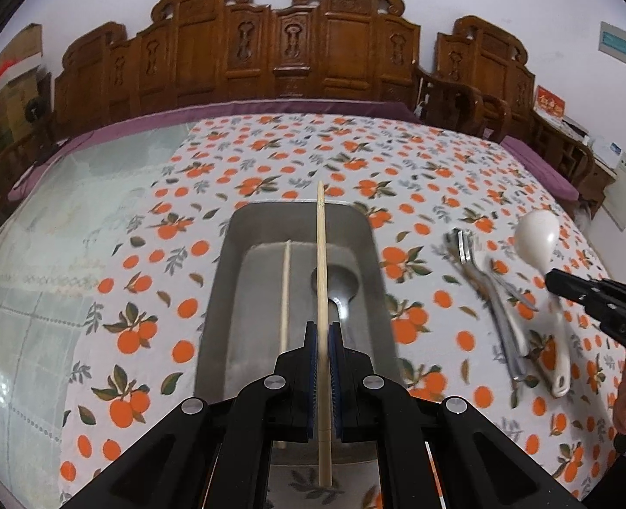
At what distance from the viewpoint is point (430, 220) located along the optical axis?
0.322 metres

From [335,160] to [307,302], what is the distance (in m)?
0.269

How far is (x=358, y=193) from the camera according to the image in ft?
1.144

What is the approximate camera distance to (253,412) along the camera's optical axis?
2.53 inches

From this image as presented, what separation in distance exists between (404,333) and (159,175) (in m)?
0.420

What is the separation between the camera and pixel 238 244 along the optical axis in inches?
9.44

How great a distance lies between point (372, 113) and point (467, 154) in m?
0.573

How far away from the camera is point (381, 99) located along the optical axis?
3.515ft

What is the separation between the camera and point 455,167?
17.47 inches

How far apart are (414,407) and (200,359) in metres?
0.124

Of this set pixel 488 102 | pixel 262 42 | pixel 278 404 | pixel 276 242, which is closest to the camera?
pixel 278 404

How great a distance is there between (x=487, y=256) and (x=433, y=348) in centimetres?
15.1

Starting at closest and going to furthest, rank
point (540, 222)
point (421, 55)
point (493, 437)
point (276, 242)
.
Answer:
1. point (493, 437)
2. point (540, 222)
3. point (276, 242)
4. point (421, 55)

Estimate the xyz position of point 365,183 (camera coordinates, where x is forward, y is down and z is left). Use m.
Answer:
(0.370, -0.103, -0.075)

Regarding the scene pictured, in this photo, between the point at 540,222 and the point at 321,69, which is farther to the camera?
the point at 321,69

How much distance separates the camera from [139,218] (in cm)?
30.2

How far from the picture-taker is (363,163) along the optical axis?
0.412m

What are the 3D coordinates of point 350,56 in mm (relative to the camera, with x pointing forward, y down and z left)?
(961, -908, -162)

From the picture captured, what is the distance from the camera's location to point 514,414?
6.04 inches

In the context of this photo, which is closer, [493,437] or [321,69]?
[493,437]

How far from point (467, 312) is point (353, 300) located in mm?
119

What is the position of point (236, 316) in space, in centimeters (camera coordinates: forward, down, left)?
(21.7, 5.2, 6.6)

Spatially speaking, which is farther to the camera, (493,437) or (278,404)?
(278,404)
